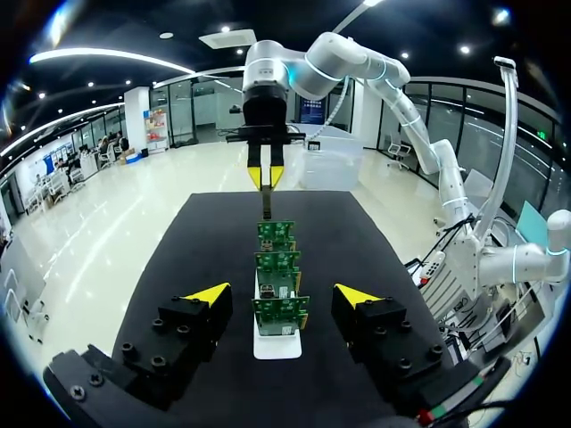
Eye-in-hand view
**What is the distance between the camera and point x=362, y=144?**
7.7 feet.

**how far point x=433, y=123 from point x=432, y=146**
13.7 feet.

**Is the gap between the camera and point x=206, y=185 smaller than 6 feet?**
Nope.

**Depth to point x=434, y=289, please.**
1.9 feet.

